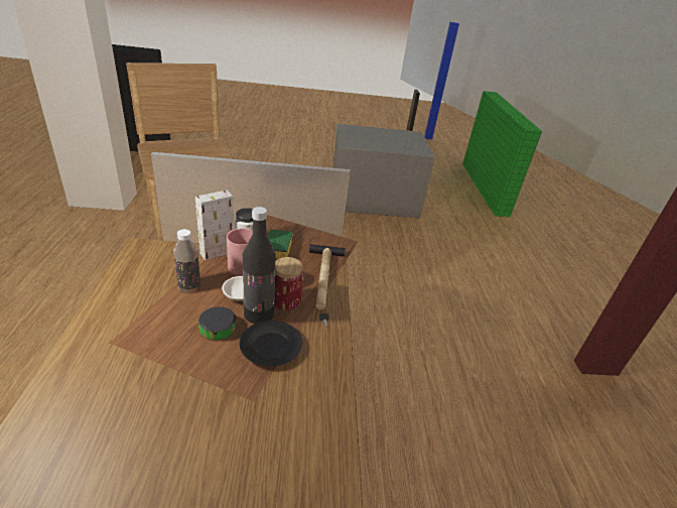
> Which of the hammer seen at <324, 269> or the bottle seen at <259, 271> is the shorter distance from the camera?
the bottle
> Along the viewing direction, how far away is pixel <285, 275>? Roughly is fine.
4 feet
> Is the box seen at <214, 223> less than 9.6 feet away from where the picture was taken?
yep
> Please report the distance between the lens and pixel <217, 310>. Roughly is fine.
4 feet
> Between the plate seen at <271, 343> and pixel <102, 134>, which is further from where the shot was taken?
pixel <102, 134>
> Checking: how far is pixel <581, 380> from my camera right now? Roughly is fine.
6 feet
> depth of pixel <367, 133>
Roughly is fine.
9 feet
